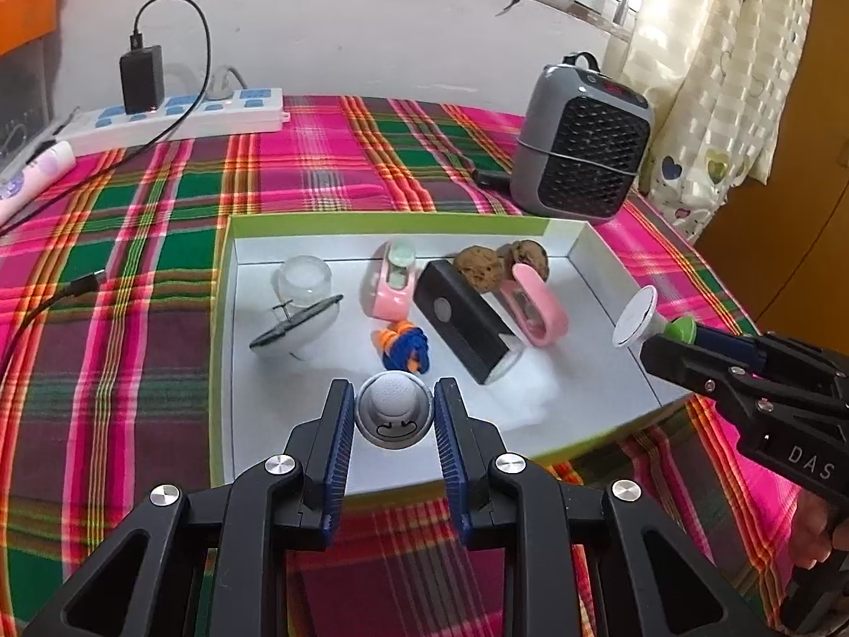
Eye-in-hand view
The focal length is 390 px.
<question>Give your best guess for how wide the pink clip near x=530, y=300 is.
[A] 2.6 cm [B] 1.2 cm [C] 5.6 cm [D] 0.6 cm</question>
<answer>A</answer>
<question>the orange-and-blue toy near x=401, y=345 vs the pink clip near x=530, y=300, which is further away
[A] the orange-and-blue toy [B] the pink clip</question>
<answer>B</answer>
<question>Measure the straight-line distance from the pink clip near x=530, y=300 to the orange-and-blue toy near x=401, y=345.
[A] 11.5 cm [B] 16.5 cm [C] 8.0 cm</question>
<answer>C</answer>
